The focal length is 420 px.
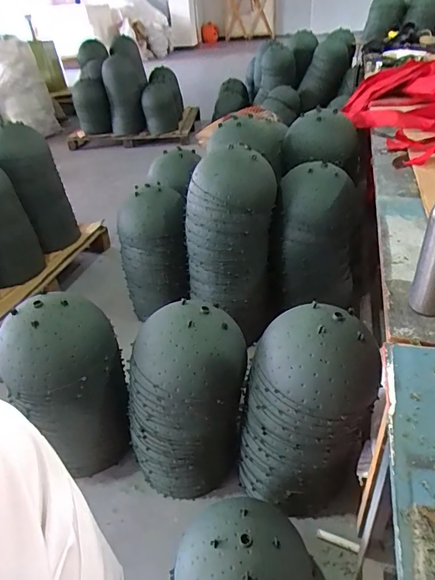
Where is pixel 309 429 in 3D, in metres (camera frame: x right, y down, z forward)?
(0.215, 0.326, 0.983)

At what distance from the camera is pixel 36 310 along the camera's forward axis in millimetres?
1119

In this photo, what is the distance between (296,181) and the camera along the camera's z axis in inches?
60.53

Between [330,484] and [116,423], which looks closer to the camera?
[330,484]

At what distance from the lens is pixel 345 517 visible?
115.8cm

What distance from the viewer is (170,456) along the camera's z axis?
1150 mm

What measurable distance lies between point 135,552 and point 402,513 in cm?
92.6

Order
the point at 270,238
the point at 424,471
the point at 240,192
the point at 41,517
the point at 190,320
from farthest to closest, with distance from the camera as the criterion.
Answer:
the point at 270,238 > the point at 240,192 > the point at 190,320 > the point at 424,471 > the point at 41,517

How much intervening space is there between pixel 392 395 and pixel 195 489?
849 millimetres

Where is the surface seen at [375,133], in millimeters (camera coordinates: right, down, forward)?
(589, -583, 1575)

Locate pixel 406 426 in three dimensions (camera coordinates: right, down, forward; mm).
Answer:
(241, 173, 538)

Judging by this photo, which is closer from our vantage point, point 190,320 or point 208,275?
point 190,320

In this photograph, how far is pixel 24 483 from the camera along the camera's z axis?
0.231 metres

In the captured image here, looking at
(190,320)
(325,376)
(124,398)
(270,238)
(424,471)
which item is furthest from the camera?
(270,238)

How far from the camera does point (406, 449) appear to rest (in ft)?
1.677

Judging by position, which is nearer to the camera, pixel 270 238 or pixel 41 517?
pixel 41 517

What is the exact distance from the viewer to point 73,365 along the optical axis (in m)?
1.097

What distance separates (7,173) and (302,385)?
209.1cm

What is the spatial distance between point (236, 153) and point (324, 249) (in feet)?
1.566

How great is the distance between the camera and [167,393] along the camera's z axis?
104.0 centimetres

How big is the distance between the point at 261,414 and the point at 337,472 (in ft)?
0.905

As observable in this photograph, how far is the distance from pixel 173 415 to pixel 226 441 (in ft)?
0.815

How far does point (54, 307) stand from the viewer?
1.125 meters
